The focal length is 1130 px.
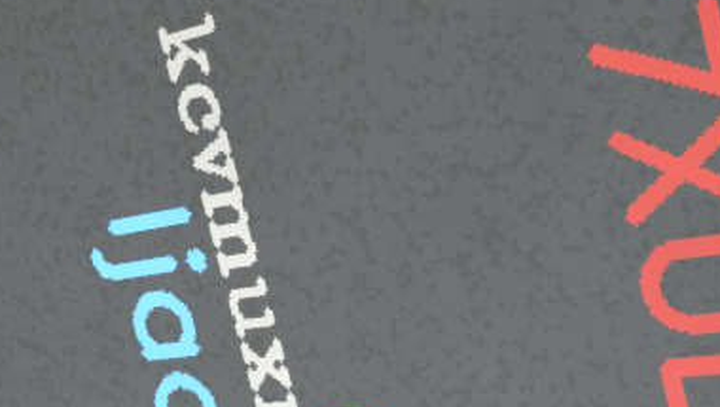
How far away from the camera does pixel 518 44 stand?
0.693 feet

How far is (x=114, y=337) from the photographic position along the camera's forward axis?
0.28m

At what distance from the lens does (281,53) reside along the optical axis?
0.784 feet

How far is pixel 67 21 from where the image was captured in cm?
26.8

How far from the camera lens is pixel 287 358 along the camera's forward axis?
0.843 ft

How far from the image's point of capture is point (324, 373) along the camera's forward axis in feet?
0.83
